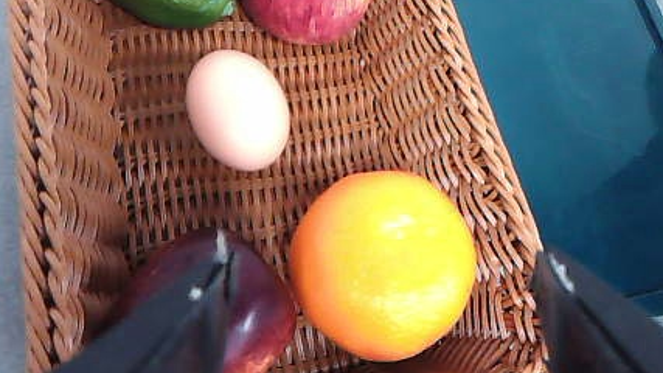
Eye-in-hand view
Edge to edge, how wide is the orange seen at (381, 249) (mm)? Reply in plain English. The physical width of the orange seen at (381, 249) comes out to 74 millimeters.
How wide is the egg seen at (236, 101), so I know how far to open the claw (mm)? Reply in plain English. The width across the egg seen at (236, 101) works out to 45 millimeters.
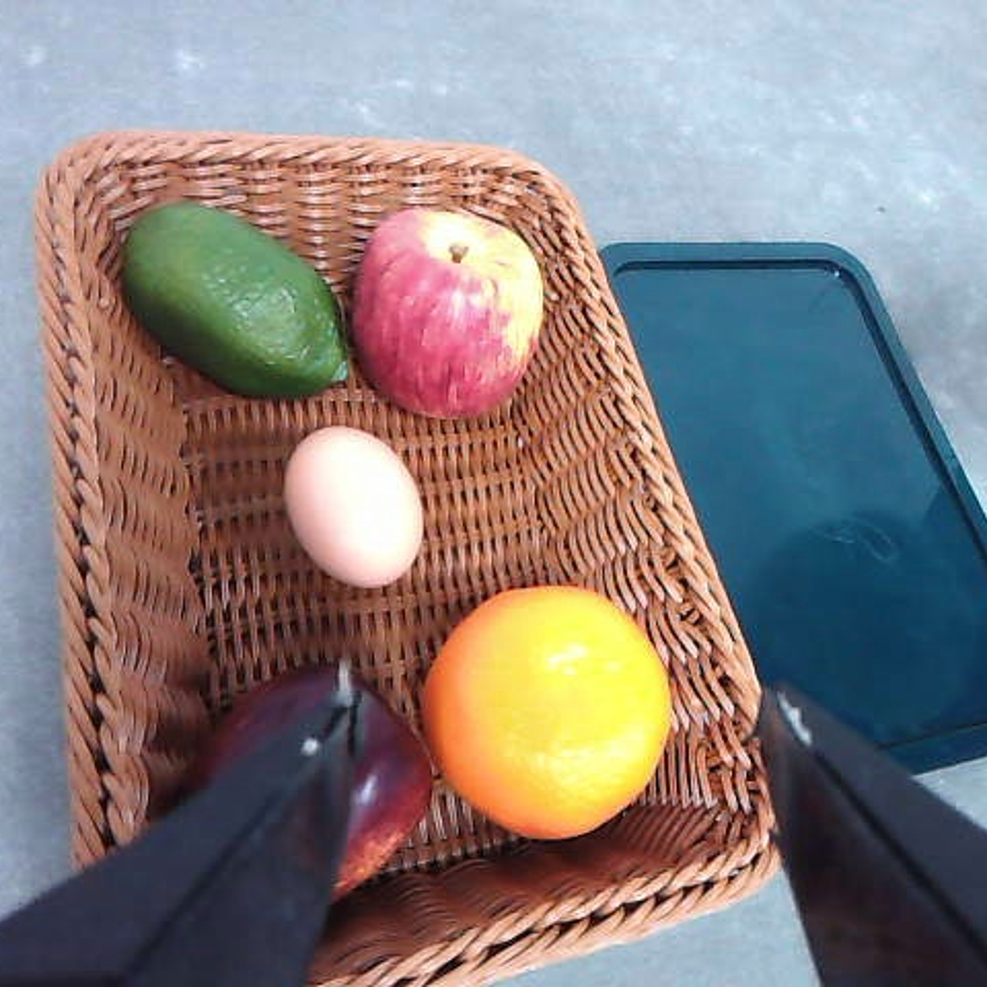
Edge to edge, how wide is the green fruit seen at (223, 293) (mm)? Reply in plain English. The physical width of the green fruit seen at (223, 293) comes out to 54 millimeters.
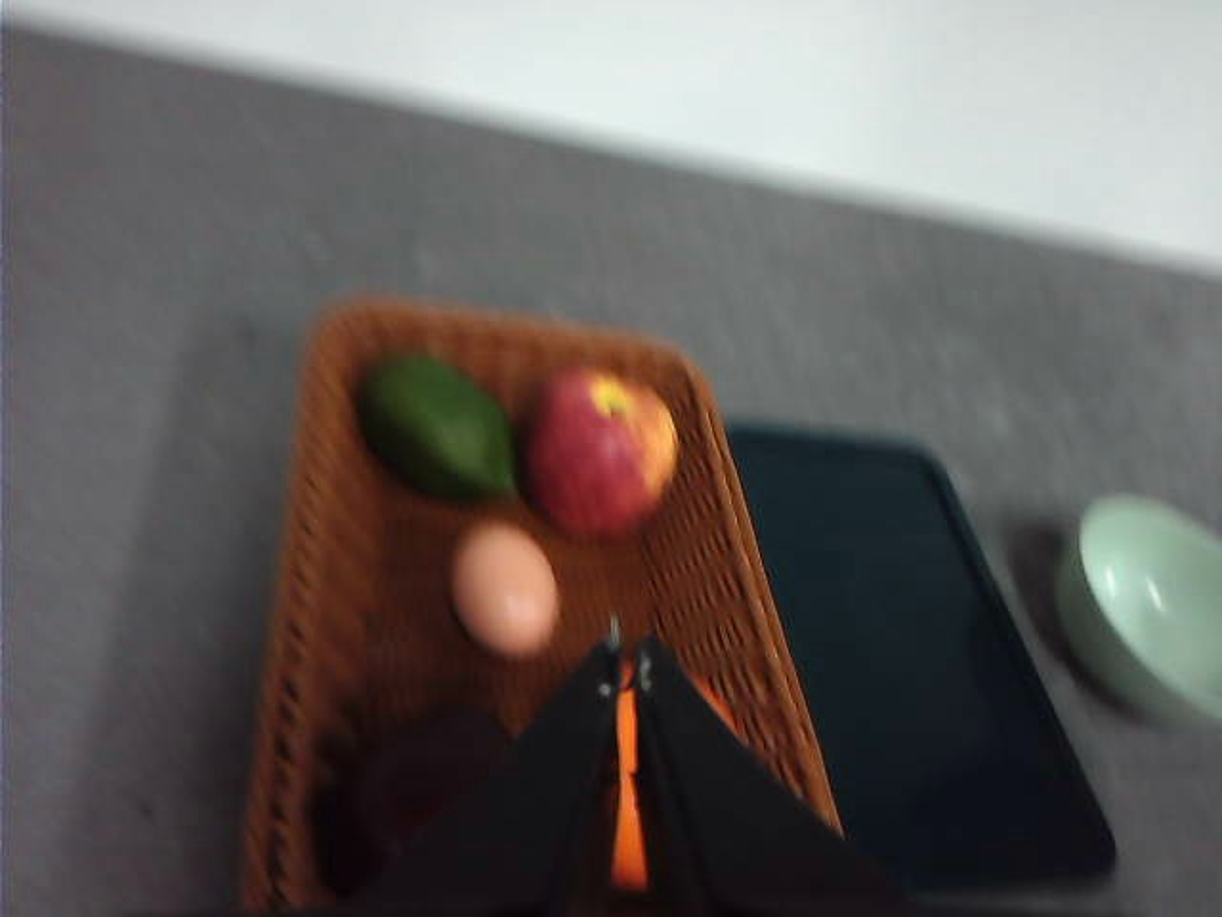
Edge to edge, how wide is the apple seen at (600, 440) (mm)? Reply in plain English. The physical width of the apple seen at (600, 440) comes out to 69 millimeters.
